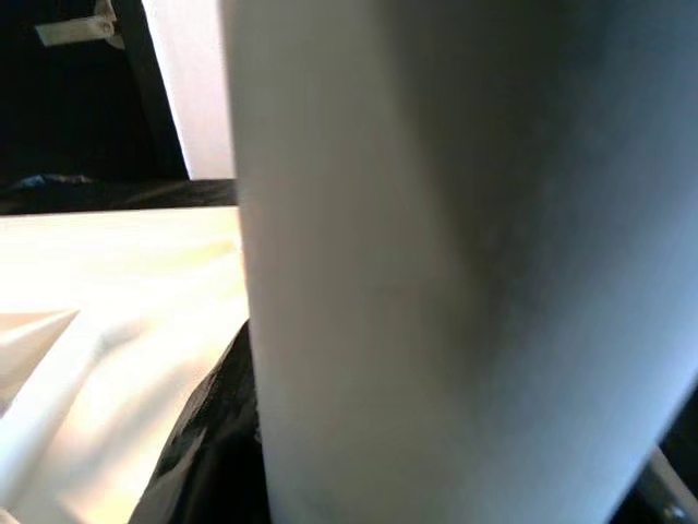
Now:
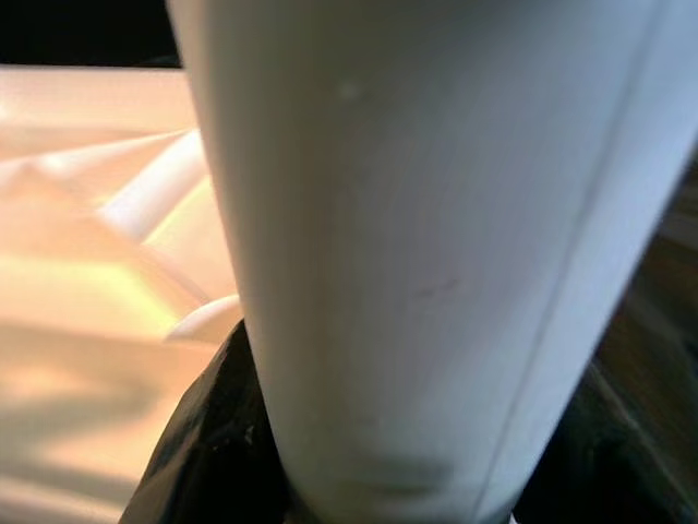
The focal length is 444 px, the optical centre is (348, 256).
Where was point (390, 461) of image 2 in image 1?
out of view
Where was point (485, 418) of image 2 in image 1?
out of view
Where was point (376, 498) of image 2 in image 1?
out of view
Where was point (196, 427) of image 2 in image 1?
on the gripper
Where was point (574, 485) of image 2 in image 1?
out of view
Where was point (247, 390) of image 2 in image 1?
on the gripper
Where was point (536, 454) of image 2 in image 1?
out of view
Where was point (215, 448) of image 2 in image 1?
on the gripper
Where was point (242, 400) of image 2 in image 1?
on the gripper
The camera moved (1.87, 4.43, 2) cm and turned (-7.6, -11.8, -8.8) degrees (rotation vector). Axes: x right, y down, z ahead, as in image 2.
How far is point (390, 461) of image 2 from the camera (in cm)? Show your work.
Match in image 1: out of view, so can't triangulate
Estimated depth ≈ 5.4 cm
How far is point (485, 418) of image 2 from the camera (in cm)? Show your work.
Match in image 1: out of view, so can't triangulate
Estimated depth ≈ 5.3 cm
